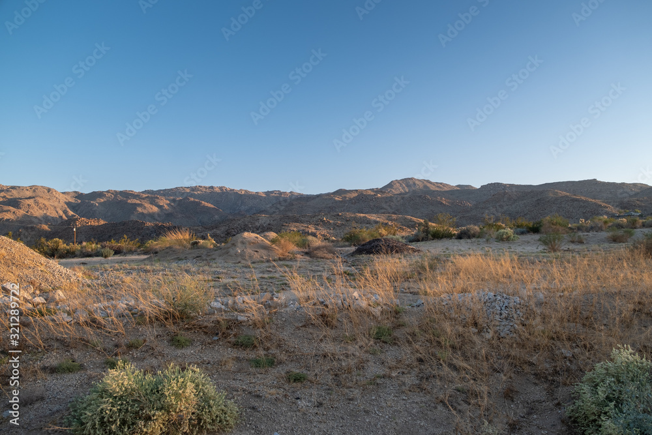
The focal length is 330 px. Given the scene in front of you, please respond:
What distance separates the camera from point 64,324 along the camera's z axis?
4238mm

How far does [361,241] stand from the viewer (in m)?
19.5

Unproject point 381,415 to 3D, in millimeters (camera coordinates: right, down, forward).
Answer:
(502, 1801, 3025)

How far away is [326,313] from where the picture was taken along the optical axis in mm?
4883

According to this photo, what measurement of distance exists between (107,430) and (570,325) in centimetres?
533

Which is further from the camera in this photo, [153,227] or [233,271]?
[153,227]

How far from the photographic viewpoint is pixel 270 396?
3223 mm

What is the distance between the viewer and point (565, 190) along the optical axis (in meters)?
63.7

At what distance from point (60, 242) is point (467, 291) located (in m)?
21.8

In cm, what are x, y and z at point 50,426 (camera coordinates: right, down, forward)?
(-220, 167, 265)

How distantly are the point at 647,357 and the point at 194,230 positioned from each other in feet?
114

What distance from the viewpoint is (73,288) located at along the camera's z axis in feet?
19.8

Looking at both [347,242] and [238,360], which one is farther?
[347,242]

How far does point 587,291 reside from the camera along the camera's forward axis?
17.8ft

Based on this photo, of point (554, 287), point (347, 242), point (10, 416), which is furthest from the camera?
point (347, 242)

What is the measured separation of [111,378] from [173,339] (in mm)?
1577

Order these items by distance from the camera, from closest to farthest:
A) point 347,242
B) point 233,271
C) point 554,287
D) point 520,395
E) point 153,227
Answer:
point 520,395 < point 554,287 < point 233,271 < point 347,242 < point 153,227

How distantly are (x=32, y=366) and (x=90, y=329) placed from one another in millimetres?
682

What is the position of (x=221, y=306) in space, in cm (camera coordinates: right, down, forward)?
(-159, 135, 503)

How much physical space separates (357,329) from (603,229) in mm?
22508

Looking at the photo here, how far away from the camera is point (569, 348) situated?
3969 millimetres

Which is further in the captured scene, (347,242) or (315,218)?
(315,218)

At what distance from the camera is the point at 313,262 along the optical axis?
12.0m
